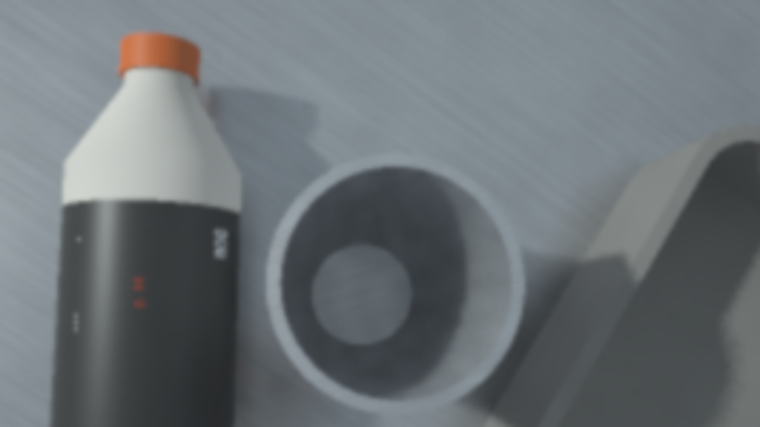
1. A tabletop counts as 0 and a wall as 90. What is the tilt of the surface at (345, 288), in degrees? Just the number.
0
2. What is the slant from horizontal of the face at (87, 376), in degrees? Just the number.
27
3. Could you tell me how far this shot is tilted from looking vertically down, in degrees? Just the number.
11
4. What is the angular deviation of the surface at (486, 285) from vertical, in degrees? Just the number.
2
